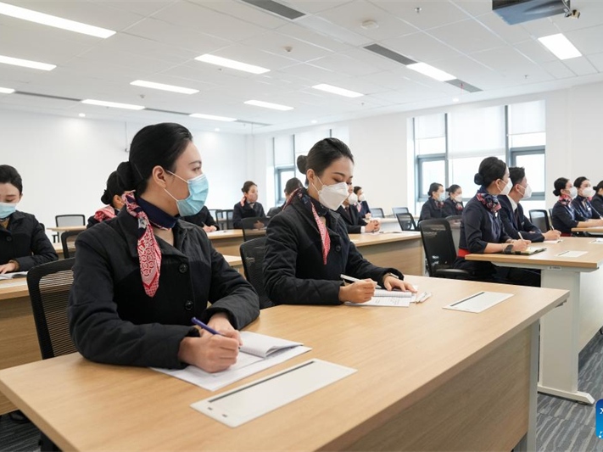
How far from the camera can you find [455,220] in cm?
403

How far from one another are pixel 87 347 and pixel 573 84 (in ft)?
29.7

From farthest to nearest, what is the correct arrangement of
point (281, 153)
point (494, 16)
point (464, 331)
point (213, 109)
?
point (281, 153), point (213, 109), point (494, 16), point (464, 331)

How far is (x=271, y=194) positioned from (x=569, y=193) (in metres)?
8.76

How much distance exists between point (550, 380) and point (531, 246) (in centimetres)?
112

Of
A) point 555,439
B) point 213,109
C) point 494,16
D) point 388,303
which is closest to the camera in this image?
point 388,303

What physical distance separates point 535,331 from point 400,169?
29.1 ft

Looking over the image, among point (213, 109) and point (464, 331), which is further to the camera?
point (213, 109)

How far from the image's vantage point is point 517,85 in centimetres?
790

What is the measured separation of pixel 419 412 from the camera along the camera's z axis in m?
1.22

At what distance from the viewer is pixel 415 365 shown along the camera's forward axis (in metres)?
1.03

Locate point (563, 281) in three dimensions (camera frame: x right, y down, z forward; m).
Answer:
(1.51, 0.32, 2.65)

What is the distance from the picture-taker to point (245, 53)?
19.2ft

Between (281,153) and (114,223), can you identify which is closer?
(114,223)

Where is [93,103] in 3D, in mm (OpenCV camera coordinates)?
(-3849, -2264, 8662)

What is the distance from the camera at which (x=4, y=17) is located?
4602mm

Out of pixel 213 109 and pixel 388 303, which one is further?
pixel 213 109

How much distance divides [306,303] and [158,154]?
740 mm

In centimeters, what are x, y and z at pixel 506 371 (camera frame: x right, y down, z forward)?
(74, 53, 166)

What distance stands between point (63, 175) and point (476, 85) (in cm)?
829

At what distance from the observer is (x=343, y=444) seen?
0.74 meters

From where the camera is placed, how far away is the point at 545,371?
8.95ft

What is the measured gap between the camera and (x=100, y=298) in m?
1.16
